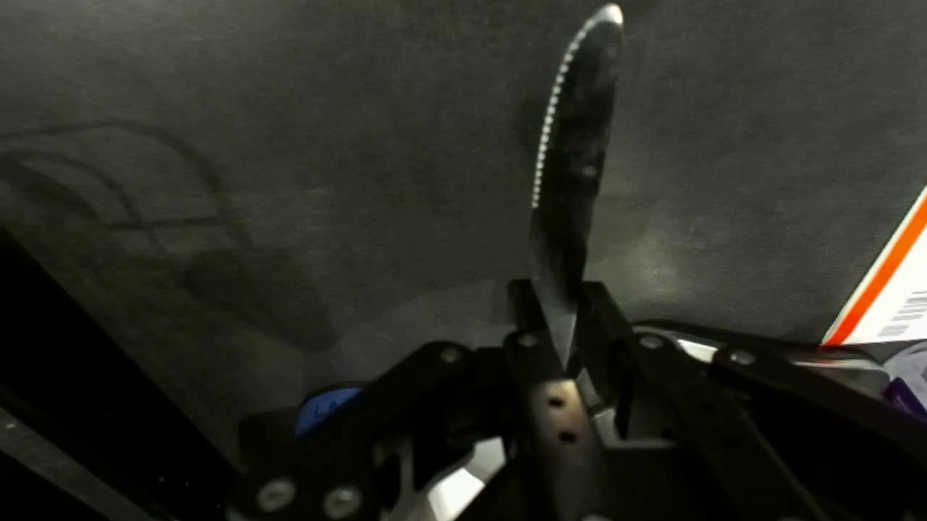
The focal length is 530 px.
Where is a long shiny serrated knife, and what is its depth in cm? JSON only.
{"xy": [577, 118], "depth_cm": 12.7}
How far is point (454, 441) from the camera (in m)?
0.120
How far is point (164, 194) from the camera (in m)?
0.177
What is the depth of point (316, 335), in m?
0.234
